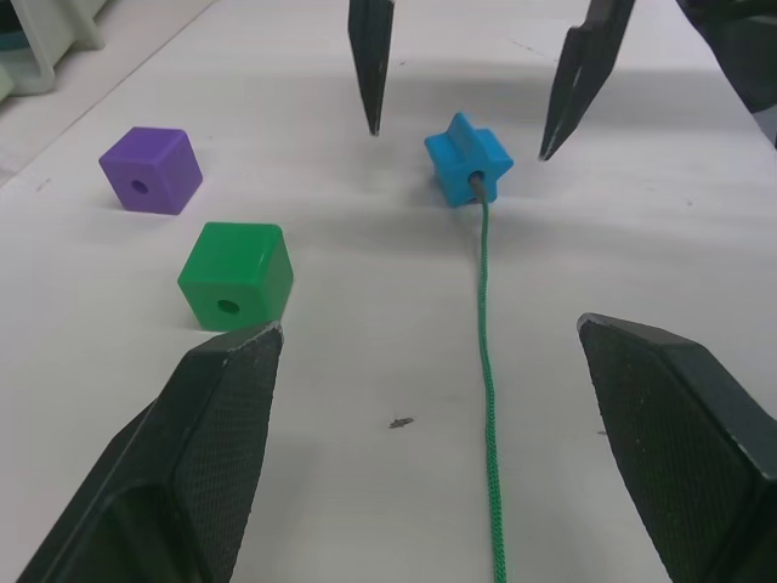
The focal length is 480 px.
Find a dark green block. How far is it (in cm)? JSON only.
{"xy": [237, 276], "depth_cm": 15.8}
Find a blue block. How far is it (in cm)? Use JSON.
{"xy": [470, 159], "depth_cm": 20.2}
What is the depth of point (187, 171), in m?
0.23
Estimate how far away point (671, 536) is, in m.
0.07
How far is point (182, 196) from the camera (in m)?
0.23
